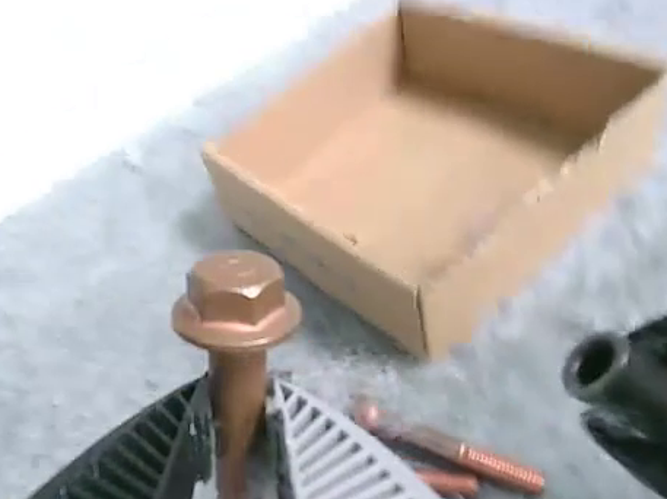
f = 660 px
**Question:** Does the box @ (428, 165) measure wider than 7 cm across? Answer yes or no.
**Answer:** Yes

